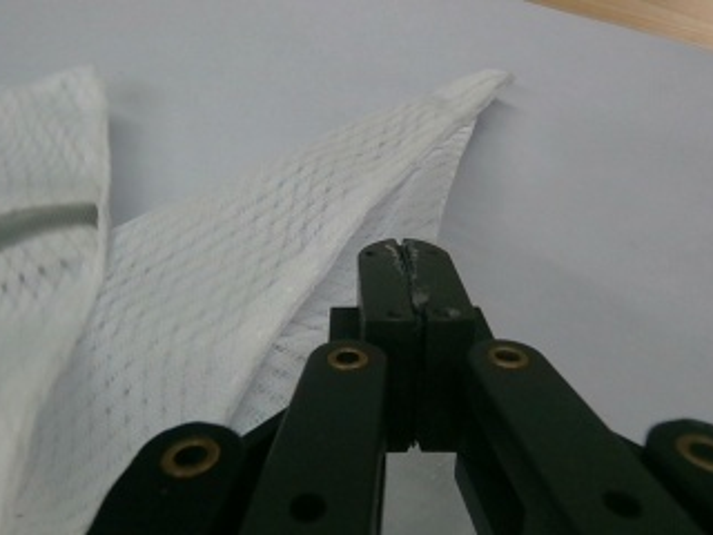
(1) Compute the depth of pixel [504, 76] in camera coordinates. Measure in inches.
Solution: about 7.3 inches
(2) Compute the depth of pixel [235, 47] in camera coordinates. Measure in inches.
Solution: about 8.6 inches
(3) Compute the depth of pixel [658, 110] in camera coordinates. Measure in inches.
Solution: about 6.7 inches
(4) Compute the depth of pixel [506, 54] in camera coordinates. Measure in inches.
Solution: about 7.6 inches
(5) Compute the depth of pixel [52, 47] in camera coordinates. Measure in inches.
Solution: about 9.3 inches
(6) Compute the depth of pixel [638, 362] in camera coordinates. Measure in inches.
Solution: about 5.2 inches
